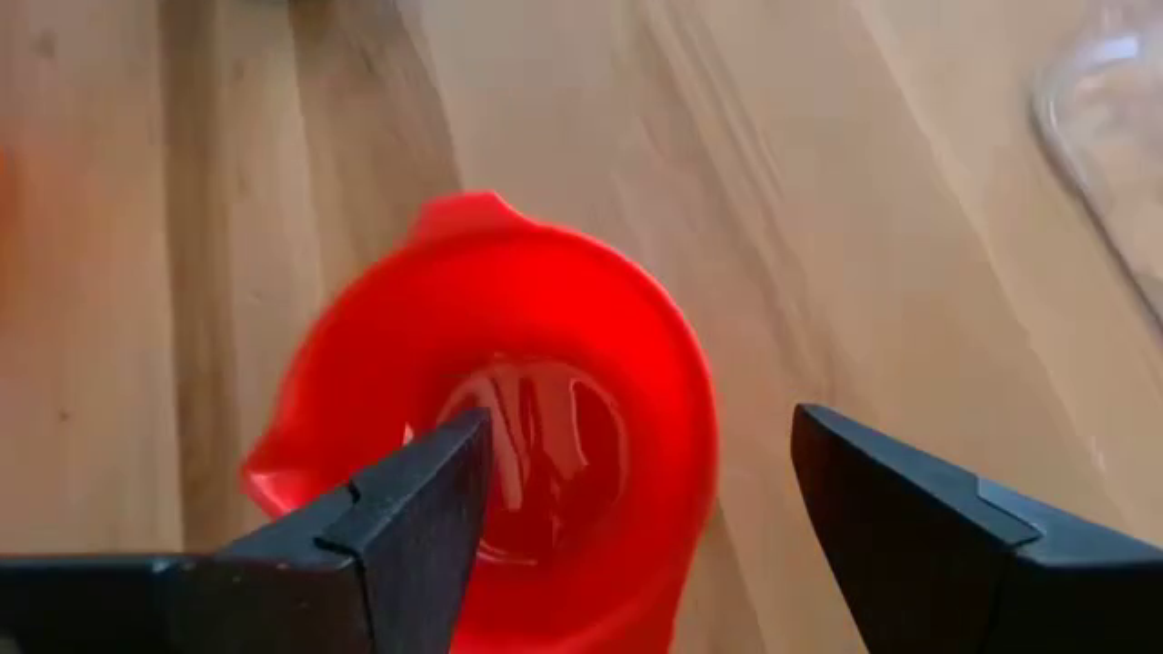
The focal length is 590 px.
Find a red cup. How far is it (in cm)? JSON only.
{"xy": [506, 318], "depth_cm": 12.9}
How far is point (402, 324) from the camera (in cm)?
12.0
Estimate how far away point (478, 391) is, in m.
0.14
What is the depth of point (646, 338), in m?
0.11
